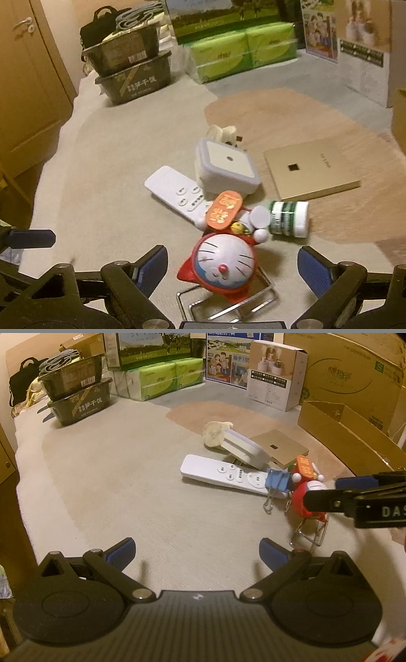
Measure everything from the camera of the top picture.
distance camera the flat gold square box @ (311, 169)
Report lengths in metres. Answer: 0.27 metres
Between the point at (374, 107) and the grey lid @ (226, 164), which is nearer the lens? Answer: the grey lid @ (226, 164)
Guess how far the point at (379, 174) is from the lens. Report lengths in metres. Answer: 0.24 metres
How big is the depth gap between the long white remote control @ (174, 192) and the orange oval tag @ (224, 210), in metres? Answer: 0.10 metres
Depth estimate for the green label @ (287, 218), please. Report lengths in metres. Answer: 0.20 metres
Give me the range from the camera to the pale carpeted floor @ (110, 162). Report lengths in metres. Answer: 0.41 metres
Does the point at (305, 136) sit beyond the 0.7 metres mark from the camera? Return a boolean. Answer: false
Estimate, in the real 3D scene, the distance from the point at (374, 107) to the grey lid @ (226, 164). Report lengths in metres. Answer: 0.28 metres
